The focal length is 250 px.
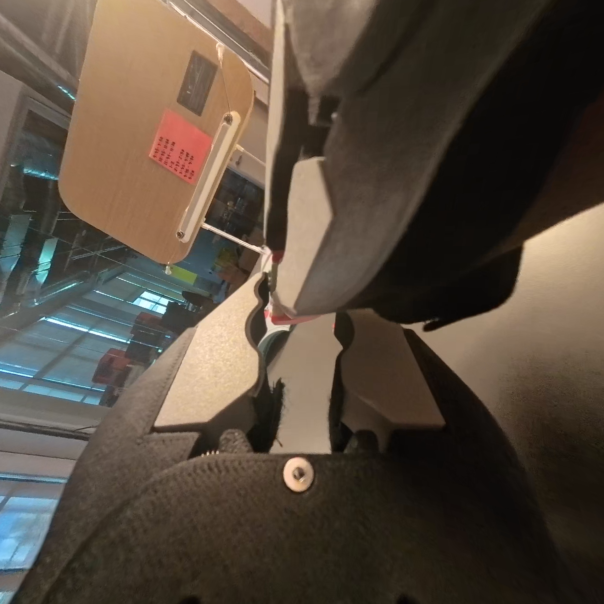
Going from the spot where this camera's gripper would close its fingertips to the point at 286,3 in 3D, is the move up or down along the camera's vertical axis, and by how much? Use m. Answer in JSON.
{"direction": "up", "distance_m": 0.043}

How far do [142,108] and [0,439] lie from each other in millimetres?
3843

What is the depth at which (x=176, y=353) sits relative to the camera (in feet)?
0.272

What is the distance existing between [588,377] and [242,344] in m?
0.116

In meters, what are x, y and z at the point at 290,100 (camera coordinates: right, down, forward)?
(-0.003, -0.055, 0.069)

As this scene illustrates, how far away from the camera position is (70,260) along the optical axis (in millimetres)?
4419

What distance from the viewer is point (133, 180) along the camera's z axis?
1.378ft

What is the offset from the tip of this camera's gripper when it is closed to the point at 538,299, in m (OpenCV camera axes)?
(0.097, 0.014, -0.048)

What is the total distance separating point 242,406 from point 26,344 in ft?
18.918

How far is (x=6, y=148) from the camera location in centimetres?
199.1

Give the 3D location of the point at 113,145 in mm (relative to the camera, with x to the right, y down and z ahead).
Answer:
(-301, -249, 404)

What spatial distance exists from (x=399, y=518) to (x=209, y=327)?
77 mm

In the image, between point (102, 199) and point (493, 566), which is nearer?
point (493, 566)

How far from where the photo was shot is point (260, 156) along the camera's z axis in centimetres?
369.9

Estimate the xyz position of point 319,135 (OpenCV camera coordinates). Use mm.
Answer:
(5, -49, 75)

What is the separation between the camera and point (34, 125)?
2749mm

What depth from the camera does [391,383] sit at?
0.073 meters

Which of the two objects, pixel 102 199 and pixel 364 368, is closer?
pixel 364 368

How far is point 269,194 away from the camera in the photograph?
0.327 feet

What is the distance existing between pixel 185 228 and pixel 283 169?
0.391 metres

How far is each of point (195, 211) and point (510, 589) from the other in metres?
0.467

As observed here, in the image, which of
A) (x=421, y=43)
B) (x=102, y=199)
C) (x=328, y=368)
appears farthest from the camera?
(x=102, y=199)

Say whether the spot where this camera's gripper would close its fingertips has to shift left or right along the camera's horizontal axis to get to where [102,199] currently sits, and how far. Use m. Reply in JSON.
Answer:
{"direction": "left", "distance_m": 0.341}

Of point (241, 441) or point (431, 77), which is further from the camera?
point (241, 441)

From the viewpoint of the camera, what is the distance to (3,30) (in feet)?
5.922

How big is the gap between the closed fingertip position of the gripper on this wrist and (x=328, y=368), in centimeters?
9.2

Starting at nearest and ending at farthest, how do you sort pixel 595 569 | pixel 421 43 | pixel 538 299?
pixel 421 43, pixel 595 569, pixel 538 299
